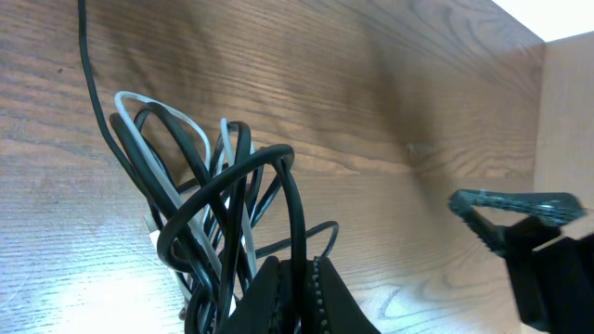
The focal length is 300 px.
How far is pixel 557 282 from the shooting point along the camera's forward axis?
0.20 meters

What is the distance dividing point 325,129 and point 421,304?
365mm

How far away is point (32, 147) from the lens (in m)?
0.21

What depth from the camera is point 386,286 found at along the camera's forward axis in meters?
0.46

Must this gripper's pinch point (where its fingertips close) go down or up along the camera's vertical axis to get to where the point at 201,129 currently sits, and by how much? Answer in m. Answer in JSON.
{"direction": "up", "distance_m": 0.069}

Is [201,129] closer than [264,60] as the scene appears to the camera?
Yes

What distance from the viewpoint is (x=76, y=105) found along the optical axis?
22.8 cm

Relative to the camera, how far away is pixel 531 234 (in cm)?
21.0

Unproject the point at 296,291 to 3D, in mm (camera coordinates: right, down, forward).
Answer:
(-1, 33, 81)

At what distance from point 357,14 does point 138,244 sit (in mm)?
363

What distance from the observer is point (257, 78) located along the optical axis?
0.31 metres

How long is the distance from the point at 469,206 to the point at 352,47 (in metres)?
0.26

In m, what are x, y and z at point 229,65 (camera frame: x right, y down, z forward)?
(-0.068, -0.100, 0.295)

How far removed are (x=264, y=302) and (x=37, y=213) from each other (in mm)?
241

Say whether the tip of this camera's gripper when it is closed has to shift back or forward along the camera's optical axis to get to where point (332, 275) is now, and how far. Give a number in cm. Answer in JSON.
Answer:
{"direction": "back", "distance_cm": 1.7}

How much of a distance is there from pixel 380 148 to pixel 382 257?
6.35 inches

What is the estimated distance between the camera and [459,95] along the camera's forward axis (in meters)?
0.54

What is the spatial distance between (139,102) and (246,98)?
0.10 metres

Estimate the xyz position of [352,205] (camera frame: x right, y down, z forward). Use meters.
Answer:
(0.071, 0.051, 0.404)

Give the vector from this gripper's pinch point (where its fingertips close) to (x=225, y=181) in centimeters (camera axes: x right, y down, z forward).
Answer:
(-2.3, -2.9, 0.4)

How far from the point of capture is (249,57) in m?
0.31

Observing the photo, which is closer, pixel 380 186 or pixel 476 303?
pixel 380 186

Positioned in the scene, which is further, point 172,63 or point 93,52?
point 172,63

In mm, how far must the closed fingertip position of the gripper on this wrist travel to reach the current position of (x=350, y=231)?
322

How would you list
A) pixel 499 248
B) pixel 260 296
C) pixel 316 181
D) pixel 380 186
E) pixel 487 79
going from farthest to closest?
pixel 487 79
pixel 380 186
pixel 316 181
pixel 499 248
pixel 260 296

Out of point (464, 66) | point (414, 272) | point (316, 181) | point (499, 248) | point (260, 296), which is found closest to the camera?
point (260, 296)

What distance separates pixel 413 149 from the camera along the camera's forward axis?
47.3cm
